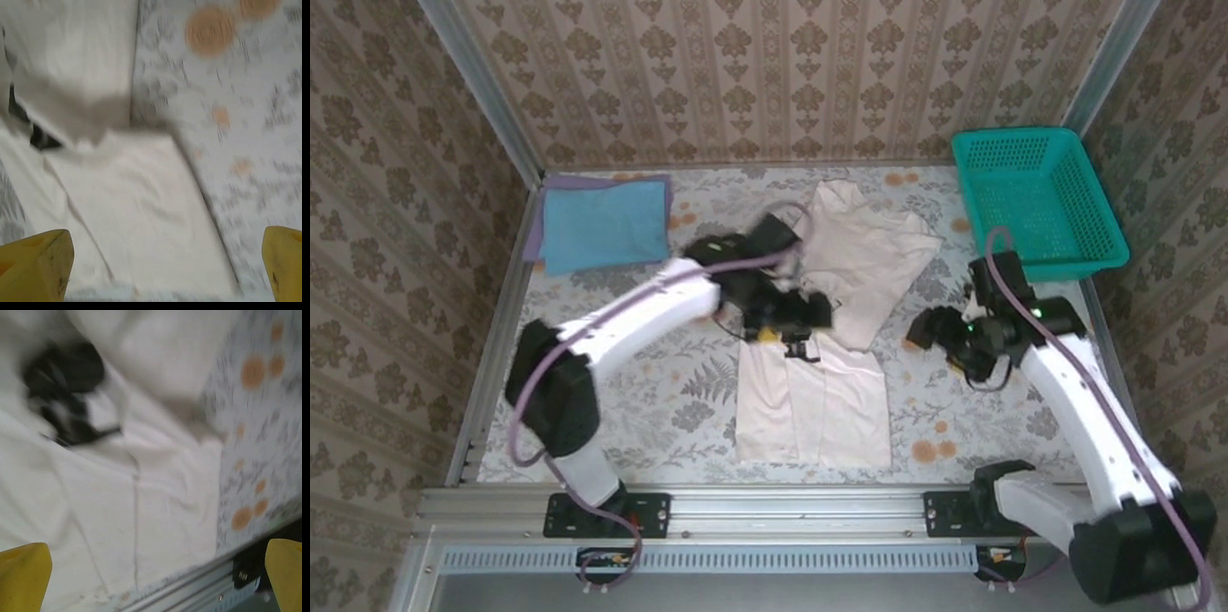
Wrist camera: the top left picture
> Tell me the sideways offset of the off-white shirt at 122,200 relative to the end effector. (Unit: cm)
left 4.6
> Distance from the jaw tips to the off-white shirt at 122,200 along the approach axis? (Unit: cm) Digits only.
16.6
